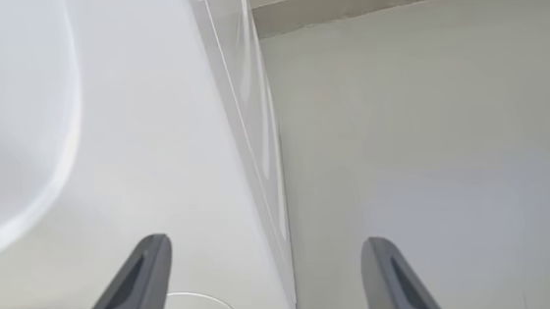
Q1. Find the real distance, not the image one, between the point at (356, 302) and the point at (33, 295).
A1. 303 mm.

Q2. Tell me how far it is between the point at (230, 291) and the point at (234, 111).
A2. 174 mm.

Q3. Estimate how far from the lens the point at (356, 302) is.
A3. 485 mm.

